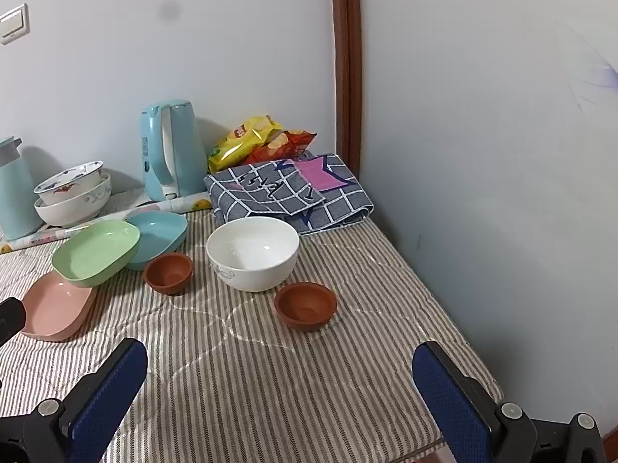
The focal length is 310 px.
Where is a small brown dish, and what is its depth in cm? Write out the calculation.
Position in the image: (306, 306)
Endpoints: (275, 306), (336, 306)
Span in pixels = 336 - 275 = 61 px
True span ≈ 7.2 cm
Depth = focal length × true span / span in pixels = 310 × 7.2 / 61 = 36.6 cm
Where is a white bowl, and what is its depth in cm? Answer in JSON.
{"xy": [252, 253], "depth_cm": 44.8}
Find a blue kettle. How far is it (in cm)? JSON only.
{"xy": [173, 154], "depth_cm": 56.7}
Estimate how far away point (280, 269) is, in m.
0.377
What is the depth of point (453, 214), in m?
0.479
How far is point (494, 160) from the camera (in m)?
0.355
